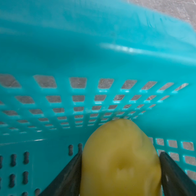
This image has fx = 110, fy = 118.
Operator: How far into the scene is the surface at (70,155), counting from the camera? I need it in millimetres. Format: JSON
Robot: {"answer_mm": 118}
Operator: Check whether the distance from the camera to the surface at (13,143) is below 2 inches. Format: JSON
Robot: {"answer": false}
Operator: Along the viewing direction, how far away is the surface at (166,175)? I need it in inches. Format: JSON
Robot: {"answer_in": 2.7}
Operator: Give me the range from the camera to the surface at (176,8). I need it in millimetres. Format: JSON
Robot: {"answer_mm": 195}
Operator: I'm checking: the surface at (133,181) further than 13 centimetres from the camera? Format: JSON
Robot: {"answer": false}
